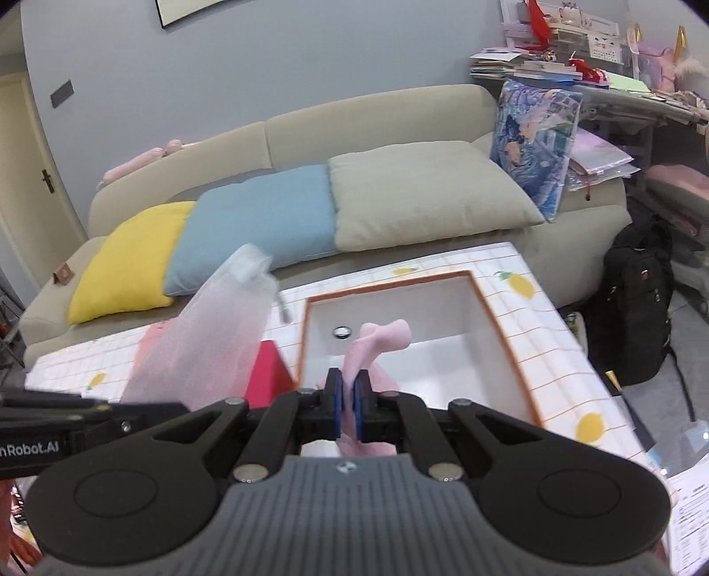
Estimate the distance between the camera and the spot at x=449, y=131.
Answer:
115.8 cm
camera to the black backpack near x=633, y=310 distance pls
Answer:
57.9 cm
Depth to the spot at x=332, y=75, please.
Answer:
117.5 cm
